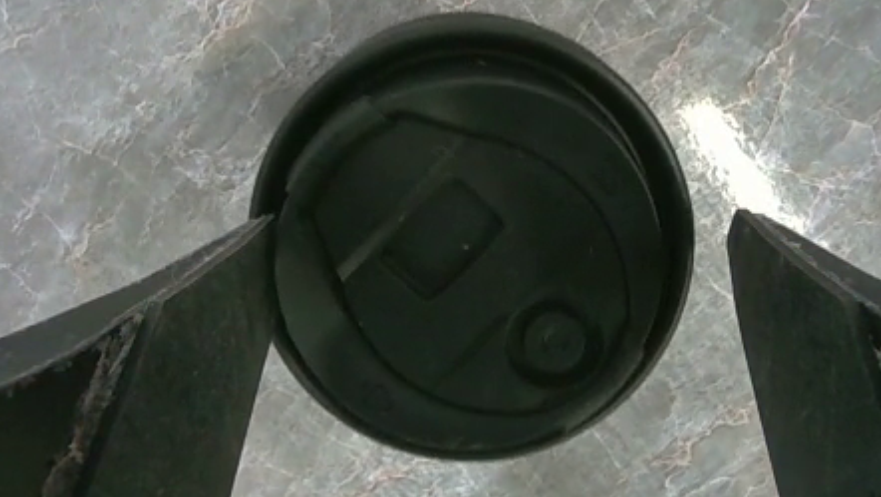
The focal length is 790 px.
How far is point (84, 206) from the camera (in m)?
0.240
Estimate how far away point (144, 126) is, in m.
0.239
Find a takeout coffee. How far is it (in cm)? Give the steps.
Position in the image: (463, 224)
Edge pixels: (438, 19), (515, 453)
Span in the image = √((515 − 438)² + (453 − 19)²) = 441 px
Real span ≈ 8.5 cm
Depth = focal length × real span ÷ span in the image = 790 × 8.5 ÷ 441 = 15.2 cm
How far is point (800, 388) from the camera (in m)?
0.114
